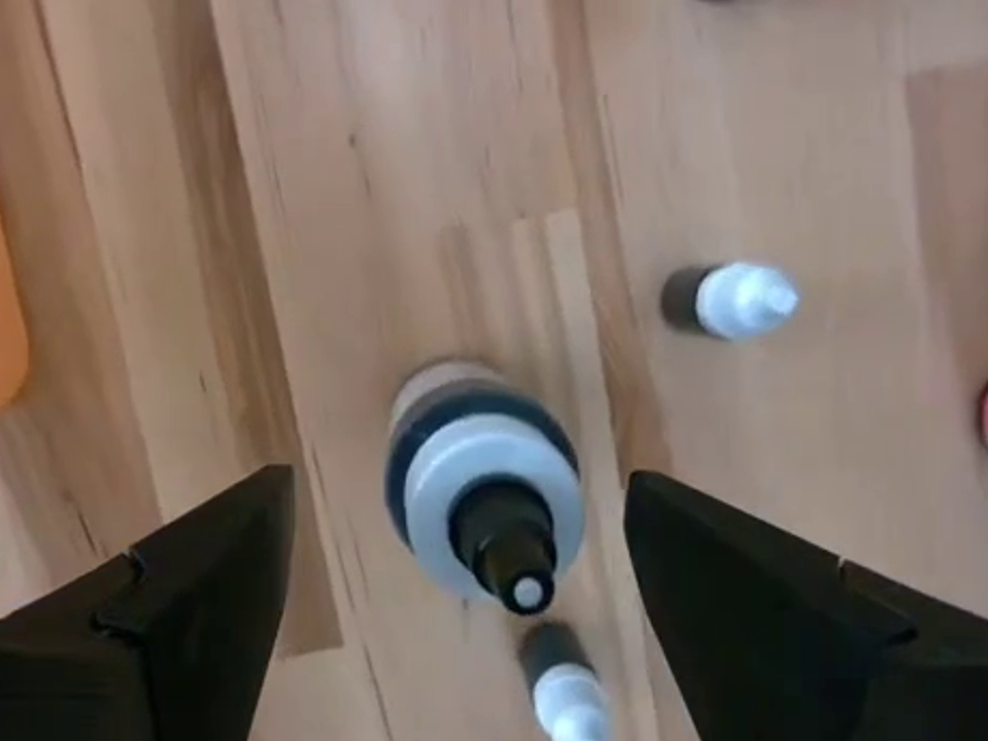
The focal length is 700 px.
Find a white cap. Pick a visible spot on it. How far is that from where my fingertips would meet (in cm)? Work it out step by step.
Where the fingertips would meet: pixel (476, 505), depth: about 11.0 cm
White cap: pixel (746, 293), depth: about 15.8 cm
Ahead = object depth - fingertip depth = 15.8 - 11.0 = 4.8 cm
Right of the fingertips: about 6.6 cm
Down from the fingertips: about -4.0 cm
Total distance = sqrt(ahead^2 + right^2 + down^2) = sqrt(4.8^2 + 6.6^2 + (-4.0)^2) = 9.1 cm
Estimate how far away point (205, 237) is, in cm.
19.9
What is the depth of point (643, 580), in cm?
10.1
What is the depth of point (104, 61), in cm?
19.1
